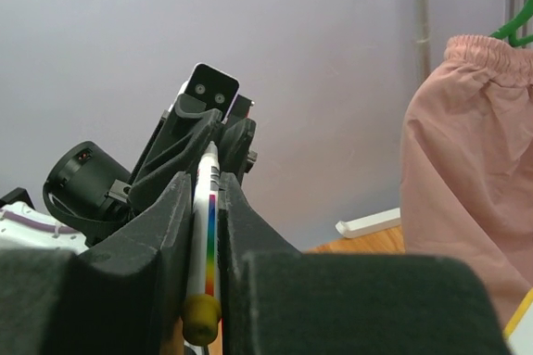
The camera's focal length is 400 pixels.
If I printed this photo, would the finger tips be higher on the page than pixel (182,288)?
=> yes
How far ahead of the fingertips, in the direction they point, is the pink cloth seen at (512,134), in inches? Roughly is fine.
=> 7 inches
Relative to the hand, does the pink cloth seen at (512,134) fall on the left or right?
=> right
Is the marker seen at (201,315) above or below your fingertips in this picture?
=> below
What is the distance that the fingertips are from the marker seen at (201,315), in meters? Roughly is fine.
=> 0.07 meters
